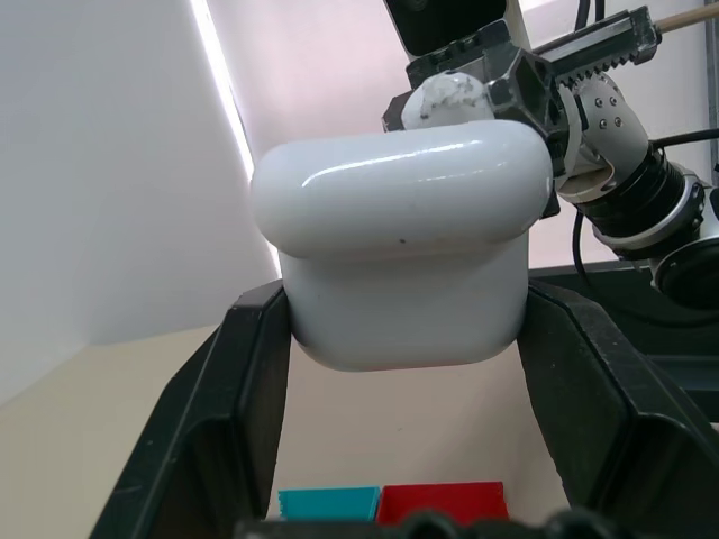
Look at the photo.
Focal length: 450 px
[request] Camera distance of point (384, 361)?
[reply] 0.093 meters.
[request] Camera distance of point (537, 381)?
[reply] 0.085 meters.
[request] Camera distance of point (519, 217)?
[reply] 0.072 meters.
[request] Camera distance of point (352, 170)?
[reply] 0.072 meters.
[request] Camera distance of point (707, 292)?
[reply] 0.283 meters.
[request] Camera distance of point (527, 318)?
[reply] 0.089 meters.
